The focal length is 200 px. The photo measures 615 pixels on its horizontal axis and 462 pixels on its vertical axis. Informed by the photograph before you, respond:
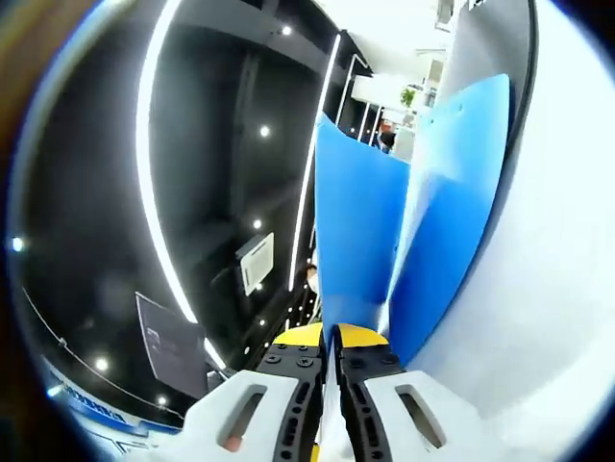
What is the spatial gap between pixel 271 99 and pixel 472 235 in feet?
10.987

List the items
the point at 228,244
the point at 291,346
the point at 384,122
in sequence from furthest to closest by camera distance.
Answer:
the point at 384,122, the point at 228,244, the point at 291,346

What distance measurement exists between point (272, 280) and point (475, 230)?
4682 mm

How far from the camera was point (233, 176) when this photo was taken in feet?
8.345

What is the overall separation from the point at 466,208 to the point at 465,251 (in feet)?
0.121

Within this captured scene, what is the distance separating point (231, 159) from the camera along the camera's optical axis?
2.398 metres

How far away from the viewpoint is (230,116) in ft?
6.782

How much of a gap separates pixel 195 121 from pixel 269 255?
2.793 m

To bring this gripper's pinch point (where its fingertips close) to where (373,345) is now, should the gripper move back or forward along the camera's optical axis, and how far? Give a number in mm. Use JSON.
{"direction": "back", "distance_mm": 44}

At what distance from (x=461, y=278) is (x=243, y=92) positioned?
2.976 m

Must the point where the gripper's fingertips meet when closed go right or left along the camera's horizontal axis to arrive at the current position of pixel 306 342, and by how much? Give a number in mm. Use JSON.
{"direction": "left", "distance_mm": 22}

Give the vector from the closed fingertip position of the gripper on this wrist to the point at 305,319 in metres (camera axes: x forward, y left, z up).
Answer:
(5.335, 0.661, -2.392)

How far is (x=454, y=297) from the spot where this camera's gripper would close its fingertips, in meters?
0.100

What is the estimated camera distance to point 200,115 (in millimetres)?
1672

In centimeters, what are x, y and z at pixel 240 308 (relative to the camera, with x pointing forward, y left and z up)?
(360.4, 173.7, -149.1)

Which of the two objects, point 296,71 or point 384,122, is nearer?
point 296,71

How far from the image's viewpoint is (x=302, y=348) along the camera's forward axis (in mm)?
82

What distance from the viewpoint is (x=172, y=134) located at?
1.458m

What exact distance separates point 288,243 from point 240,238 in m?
1.616

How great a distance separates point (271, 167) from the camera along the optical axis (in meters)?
3.256

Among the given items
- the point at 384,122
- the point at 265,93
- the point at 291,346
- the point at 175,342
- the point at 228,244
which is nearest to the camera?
the point at 291,346

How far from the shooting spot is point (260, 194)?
10.656 ft

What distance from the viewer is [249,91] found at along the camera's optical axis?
2.128 meters

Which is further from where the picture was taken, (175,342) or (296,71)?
(296,71)

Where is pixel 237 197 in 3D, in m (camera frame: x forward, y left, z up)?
(2.791, 1.339, 0.534)

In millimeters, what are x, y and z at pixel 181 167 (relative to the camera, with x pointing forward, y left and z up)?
(1735, 1623, 727)

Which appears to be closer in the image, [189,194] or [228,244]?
[189,194]
